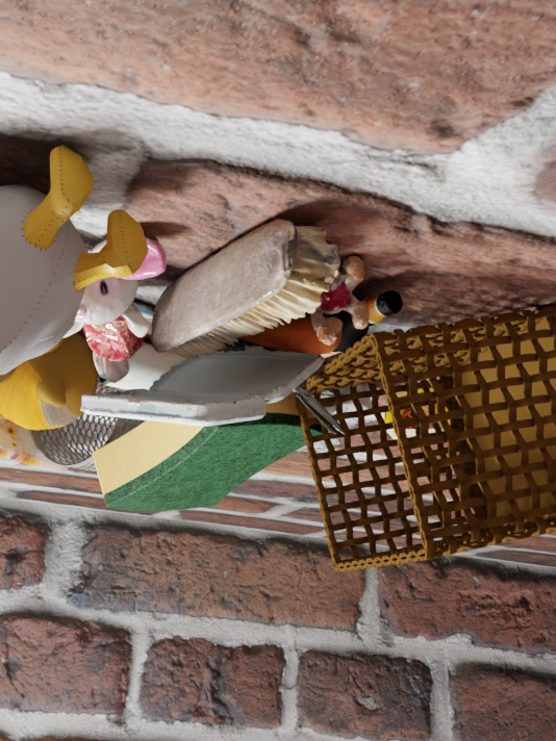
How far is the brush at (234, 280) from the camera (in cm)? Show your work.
Edges: (150, 335), (340, 258)
True span across the view ~ 19.4 cm
Span in the image = sqrt((340 - 150)**2 + (335 - 258)**2) = 205 px
Focal length ~ 960 px
Distance from the camera = focal length * true span / span in the image = 960 * 19.4 / 205 = 90.8 cm
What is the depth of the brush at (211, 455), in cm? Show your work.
Edges: (98, 477), (304, 443)
True span across the view ~ 26.3 cm
Span in the image = sqrt((304 - 98)**2 + (477 - 443)**2) = 209 px
Distance from the camera = focal length * true span / span in the image = 960 * 26.3 / 209 = 120.8 cm
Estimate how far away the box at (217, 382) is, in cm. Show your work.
Edges: (82, 396), (317, 370)
True span across the view ~ 24.4 cm
Span in the image = sqrt((317 - 82)**2 + (396 - 370)**2) = 236 px
Distance from the camera = focal length * true span / span in the image = 960 * 24.4 / 236 = 99.3 cm
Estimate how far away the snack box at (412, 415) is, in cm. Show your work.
Edges: (383, 419), (437, 408)
True span across the view ~ 7.6 cm
Span in the image = sqrt((437 - 383)**2 + (419 - 408)**2) = 55 px
Distance from the camera = focal length * true span / span in the image = 960 * 7.6 / 55 = 132.7 cm
